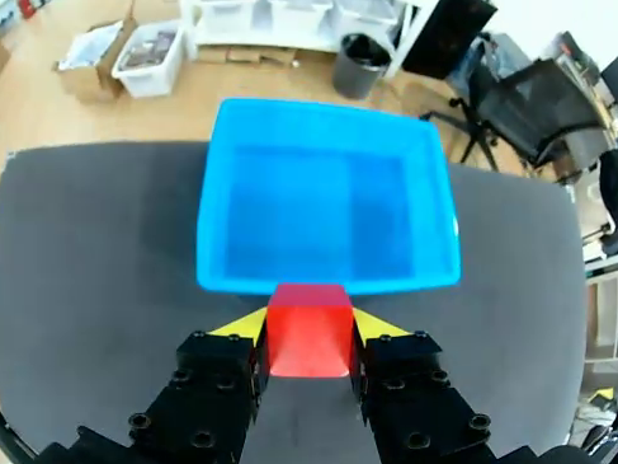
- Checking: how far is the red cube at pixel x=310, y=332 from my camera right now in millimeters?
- Roughly 117 mm.
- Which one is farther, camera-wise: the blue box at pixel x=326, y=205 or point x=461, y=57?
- Point x=461, y=57.
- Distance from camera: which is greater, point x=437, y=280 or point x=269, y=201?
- Point x=269, y=201.
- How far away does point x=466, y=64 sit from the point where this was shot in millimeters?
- Roughly 1179 mm.
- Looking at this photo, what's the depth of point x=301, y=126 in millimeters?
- Roughly 257 mm.
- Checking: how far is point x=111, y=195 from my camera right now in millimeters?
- Roughly 243 mm.
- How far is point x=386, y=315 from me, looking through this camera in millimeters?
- Roughly 274 mm.
